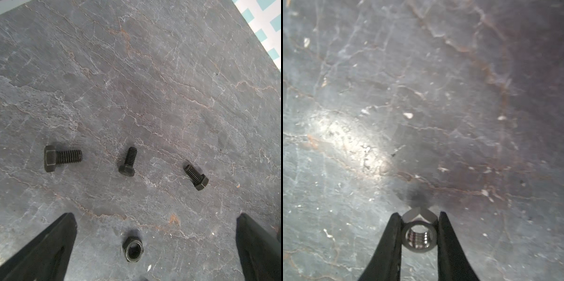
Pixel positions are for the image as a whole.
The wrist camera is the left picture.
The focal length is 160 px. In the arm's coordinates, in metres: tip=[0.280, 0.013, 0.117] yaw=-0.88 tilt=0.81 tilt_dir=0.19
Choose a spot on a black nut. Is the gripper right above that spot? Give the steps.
Black nut: pixel (133, 249)
Spot straight below the gripper: (109, 197)
Error right in the image ≈ 0.029 m
Error up in the image ≈ -0.055 m
Image right, in the arm's axes = (cos(yaw), sin(yaw)) = (cos(-0.88), sin(-0.88)) = (0.637, -0.771)
Image up, in the arm's axes = (-sin(yaw), cos(yaw)) = (0.771, 0.637)
Move = error right × image right + error up × image up = 0.029 × (0.637, -0.771) + (-0.055) × (0.771, 0.637) = (-0.024, -0.057) m
Goal = tip + move = (0.280, 0.013) + (-0.024, -0.057) = (0.256, -0.044) m
Length of the move = √((-0.024)² + (-0.057)²) = 0.062 m
Lined up (within 0.02 m)? 0.062 ≥ 0.02, so no
